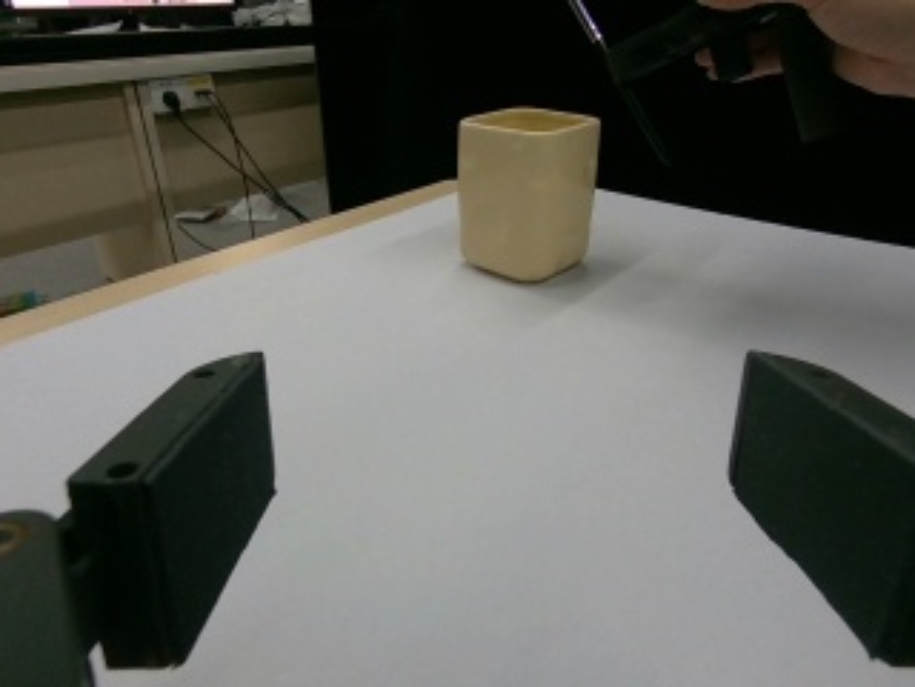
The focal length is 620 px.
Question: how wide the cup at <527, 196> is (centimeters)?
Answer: About 9.9 centimeters.

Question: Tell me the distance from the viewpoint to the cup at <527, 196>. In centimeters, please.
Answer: Around 43.5 centimeters.

